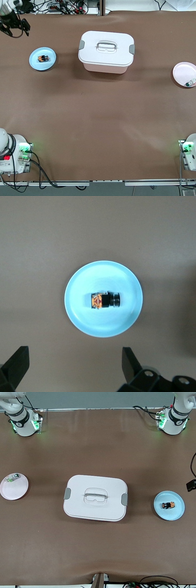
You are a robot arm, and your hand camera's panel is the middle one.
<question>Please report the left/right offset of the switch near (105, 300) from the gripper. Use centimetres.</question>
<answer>Right 6 cm.</answer>
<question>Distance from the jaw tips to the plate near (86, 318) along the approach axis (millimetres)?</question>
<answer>Approx. 234 mm.</answer>
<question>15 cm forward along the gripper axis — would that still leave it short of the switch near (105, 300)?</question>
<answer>Yes.</answer>
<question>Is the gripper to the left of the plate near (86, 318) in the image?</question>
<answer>Yes.</answer>
